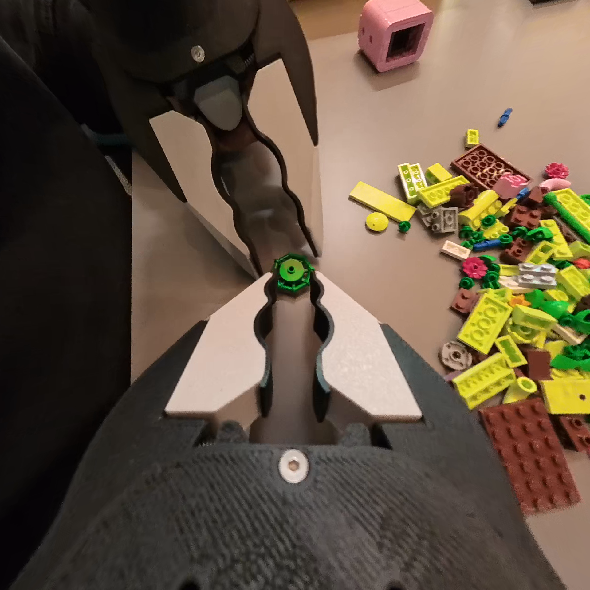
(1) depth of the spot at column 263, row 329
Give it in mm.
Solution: 103
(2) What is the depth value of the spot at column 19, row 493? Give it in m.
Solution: 0.137
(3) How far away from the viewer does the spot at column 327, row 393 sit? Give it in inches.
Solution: 2.8
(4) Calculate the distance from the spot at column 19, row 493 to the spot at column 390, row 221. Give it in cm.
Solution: 28.1
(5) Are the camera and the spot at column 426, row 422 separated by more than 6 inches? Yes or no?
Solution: no
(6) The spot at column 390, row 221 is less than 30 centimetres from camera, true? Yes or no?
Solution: yes
